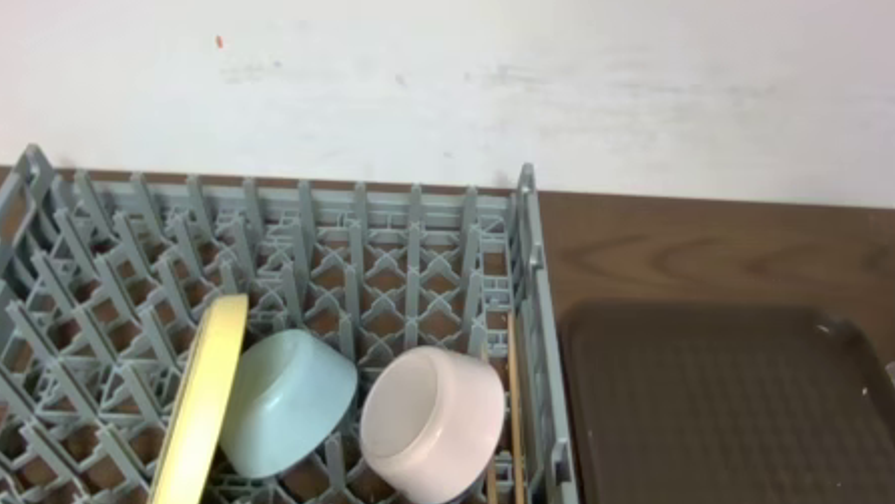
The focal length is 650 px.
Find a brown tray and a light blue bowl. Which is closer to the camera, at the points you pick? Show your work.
Brown tray: pixel (739, 416), depth ≈ 57.8 cm
Light blue bowl: pixel (297, 378), depth ≈ 45.2 cm
Depths: 45.2 < 57.8
Closer to the camera: light blue bowl
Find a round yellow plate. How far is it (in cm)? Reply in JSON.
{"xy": [217, 340], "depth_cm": 38.5}
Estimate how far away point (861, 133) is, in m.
0.684
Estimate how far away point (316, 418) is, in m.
0.452
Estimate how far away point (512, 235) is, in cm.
67.1
